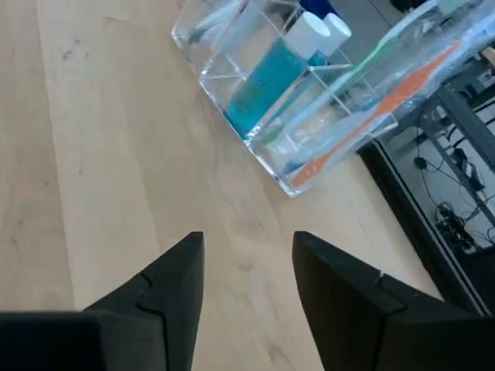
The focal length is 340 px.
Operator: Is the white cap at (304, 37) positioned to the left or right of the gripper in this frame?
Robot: Right.
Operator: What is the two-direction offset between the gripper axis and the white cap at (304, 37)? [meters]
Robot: You'd move 0.046 m to the right and 0.071 m up.
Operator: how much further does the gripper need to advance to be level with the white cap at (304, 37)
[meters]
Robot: I'd say 0.138 m.
